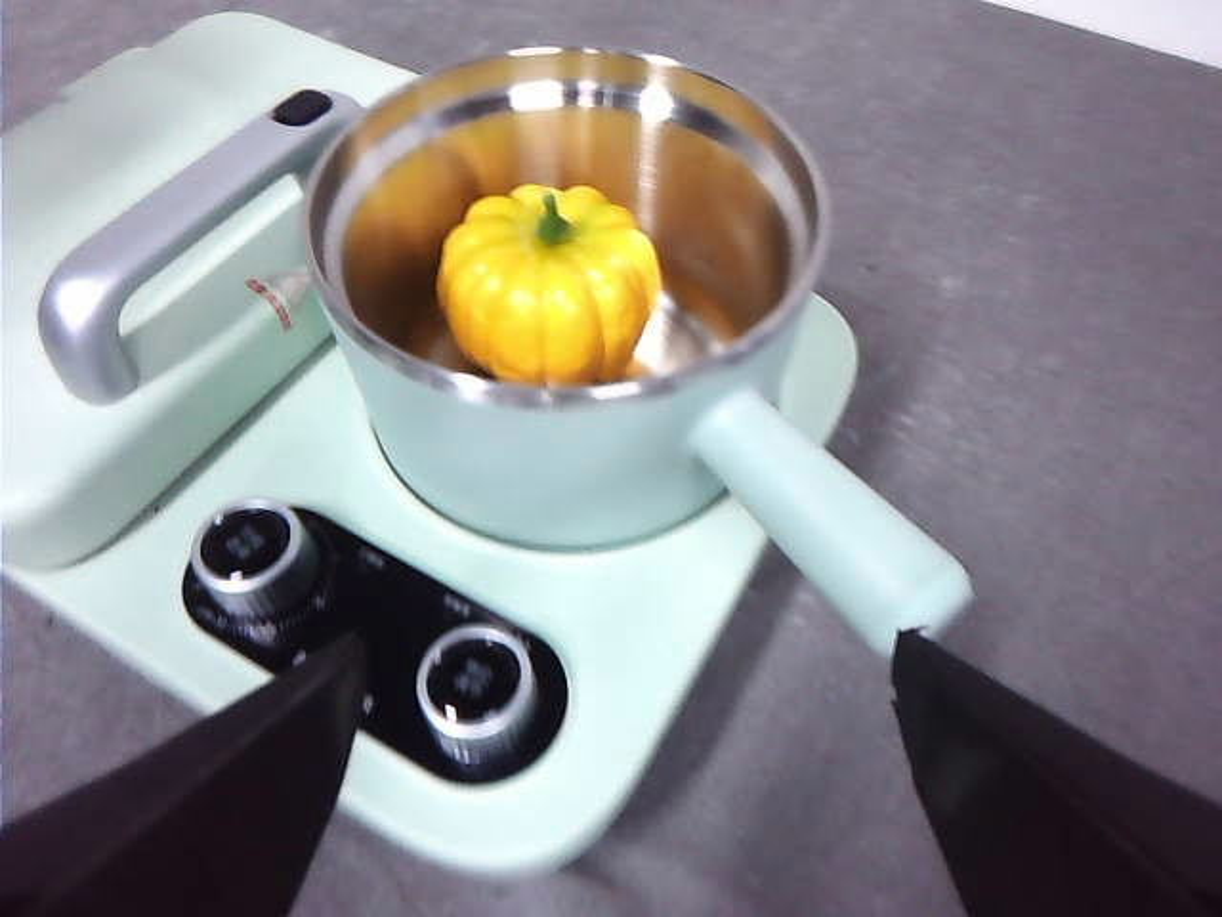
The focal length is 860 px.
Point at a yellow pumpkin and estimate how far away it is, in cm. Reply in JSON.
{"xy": [548, 277], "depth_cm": 29.3}
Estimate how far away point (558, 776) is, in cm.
24.8
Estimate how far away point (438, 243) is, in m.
0.315
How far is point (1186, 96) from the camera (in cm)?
54.9
